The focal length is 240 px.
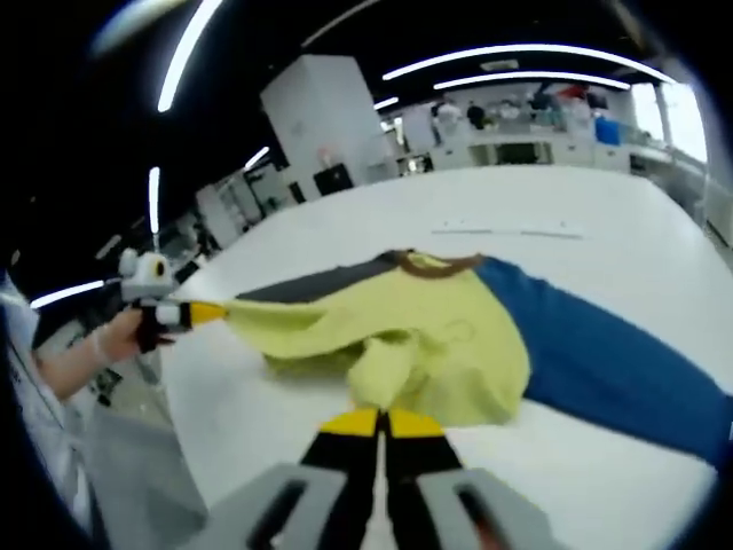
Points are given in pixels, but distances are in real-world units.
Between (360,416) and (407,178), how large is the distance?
3.680 ft

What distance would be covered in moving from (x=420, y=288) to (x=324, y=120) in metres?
2.797

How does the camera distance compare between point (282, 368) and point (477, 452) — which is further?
point (282, 368)

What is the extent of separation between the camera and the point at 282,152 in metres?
2.669

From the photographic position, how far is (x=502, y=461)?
0.130 m

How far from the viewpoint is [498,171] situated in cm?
71.0

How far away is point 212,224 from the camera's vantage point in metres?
4.707

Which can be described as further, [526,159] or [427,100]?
[427,100]

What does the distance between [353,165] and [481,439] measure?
9.415 feet

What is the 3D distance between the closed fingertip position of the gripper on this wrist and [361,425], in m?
0.042

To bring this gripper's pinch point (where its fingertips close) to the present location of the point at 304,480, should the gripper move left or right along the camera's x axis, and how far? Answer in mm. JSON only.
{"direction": "left", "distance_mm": 31}

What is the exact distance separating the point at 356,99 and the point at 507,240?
126.60 inches

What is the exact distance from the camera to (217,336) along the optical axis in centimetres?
43.8

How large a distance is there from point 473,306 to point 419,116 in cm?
240.0

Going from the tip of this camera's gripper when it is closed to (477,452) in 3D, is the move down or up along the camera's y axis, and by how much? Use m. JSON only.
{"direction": "down", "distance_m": 0.062}

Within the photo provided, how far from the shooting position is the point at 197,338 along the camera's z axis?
1.550ft

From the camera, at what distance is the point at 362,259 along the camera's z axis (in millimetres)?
461

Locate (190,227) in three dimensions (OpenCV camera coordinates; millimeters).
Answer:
(-4427, -1676, 4246)

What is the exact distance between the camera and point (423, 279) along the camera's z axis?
0.334m

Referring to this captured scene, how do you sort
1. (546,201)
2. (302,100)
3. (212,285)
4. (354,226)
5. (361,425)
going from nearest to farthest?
1. (361,425)
2. (546,201)
3. (354,226)
4. (212,285)
5. (302,100)

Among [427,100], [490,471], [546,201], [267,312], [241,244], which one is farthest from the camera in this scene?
[427,100]

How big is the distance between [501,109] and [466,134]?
3768mm

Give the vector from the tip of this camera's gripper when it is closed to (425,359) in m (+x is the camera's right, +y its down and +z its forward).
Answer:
(0.032, 0.000, 0.084)

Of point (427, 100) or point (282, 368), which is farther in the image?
point (427, 100)

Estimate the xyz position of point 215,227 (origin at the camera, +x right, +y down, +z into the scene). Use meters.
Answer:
(-4.009, -1.754, 4.800)

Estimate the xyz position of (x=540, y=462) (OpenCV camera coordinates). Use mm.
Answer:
(119, 120, 114)

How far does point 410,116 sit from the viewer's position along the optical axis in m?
1.863
